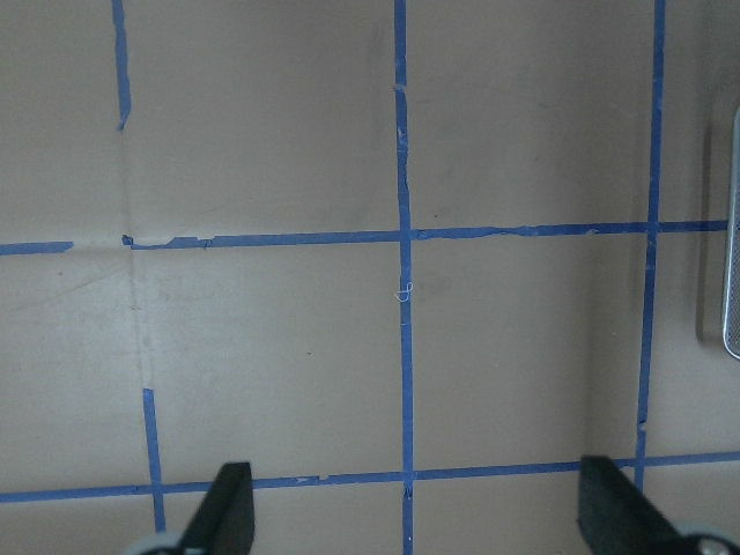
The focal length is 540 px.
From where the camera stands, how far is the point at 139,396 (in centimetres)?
50.8

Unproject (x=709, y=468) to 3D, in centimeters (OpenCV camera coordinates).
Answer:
(34.8, 19.7, 55.2)

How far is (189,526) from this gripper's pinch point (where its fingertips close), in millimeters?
69

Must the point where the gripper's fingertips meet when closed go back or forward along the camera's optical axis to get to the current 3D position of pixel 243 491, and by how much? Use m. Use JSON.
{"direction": "back", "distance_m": 0.024}

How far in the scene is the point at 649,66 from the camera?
0.490m

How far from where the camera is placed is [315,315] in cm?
50.6

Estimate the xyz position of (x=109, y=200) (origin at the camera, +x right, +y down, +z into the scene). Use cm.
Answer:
(-23.5, -6.9, 48.1)

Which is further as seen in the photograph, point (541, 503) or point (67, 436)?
point (541, 503)

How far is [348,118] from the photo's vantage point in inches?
18.98

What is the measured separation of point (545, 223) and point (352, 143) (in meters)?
0.195

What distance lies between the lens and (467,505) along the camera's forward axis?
542mm

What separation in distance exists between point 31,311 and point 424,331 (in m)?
0.363

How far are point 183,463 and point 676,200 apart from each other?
53.5 centimetres

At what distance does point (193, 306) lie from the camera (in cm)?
49.9

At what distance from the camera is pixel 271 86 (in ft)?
1.557

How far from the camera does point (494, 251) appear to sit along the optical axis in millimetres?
507

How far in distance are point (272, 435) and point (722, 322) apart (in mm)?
448

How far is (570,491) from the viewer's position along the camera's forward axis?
546 millimetres

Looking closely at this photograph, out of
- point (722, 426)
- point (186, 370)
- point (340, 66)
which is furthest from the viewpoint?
point (722, 426)

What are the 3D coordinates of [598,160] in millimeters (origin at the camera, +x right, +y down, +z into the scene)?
(210, -109, 499)

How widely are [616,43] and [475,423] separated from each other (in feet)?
1.241

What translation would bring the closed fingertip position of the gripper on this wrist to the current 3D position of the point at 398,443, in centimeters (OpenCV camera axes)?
(1.4, 10.5, 36.9)

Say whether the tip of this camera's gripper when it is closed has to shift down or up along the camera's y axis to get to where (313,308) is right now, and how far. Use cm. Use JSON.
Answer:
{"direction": "up", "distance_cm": 2.9}

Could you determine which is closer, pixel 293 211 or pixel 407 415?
pixel 293 211

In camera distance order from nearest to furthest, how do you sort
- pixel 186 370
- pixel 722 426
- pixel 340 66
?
1. pixel 340 66
2. pixel 186 370
3. pixel 722 426

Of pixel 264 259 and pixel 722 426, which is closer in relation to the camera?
pixel 264 259

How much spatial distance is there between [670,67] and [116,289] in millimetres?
547
